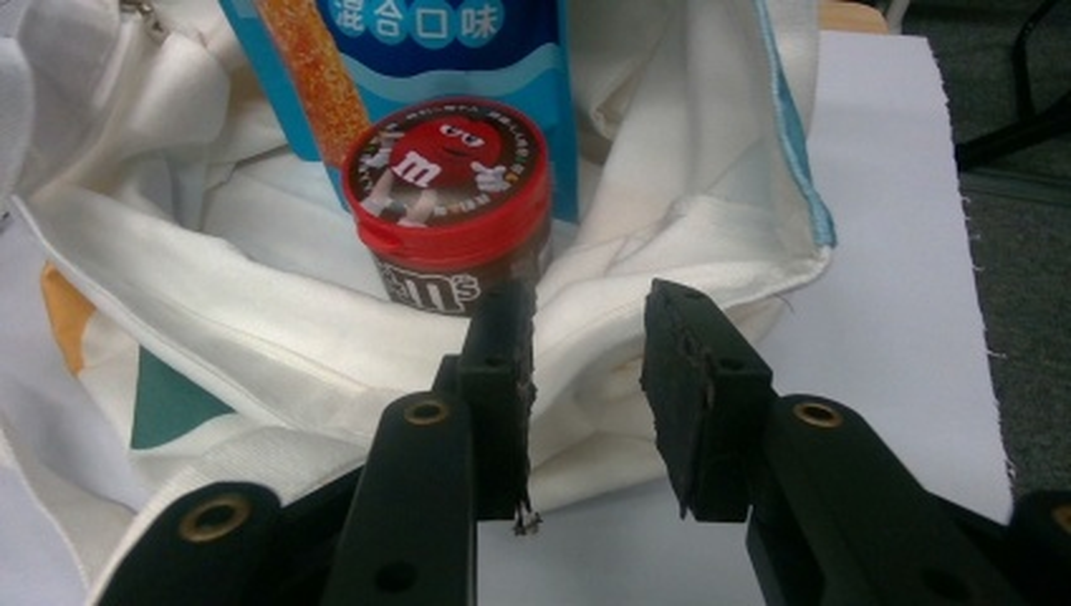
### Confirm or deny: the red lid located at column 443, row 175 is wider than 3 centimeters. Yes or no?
yes

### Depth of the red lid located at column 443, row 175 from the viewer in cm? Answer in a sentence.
From the lens, the red lid located at column 443, row 175 is about 16.0 centimeters away.

